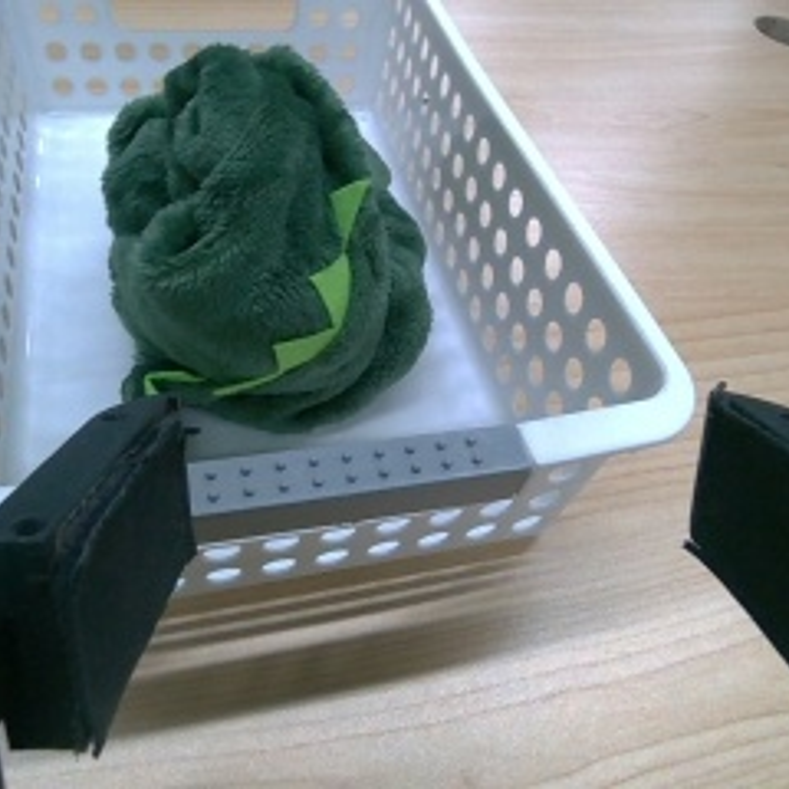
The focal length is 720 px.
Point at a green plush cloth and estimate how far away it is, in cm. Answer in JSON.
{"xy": [267, 251], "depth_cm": 16.1}
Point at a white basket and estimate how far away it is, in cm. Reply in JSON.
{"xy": [550, 382], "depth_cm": 21.0}
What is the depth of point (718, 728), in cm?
18.8
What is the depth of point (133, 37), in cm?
30.0
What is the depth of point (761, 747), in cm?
18.7
